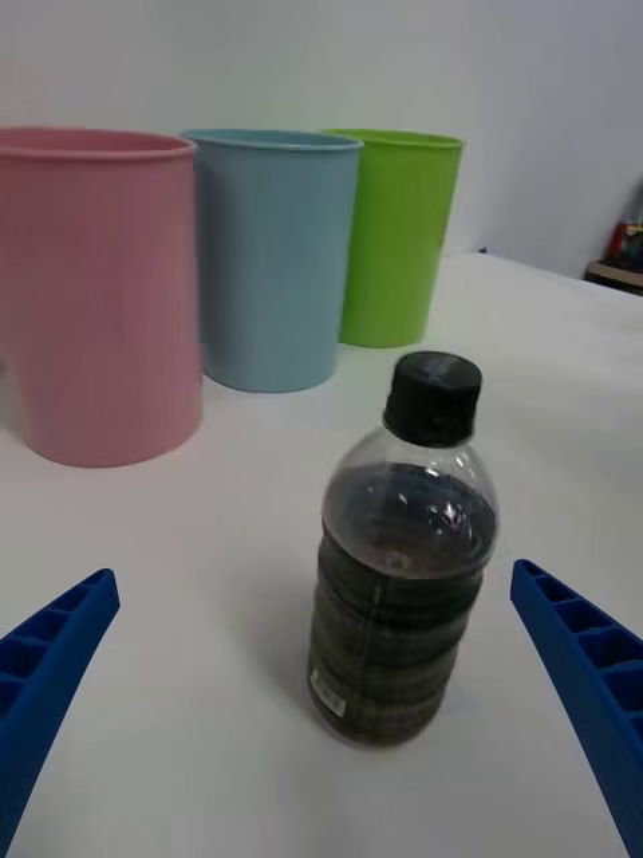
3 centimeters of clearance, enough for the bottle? No
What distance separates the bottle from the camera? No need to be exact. 19 centimeters
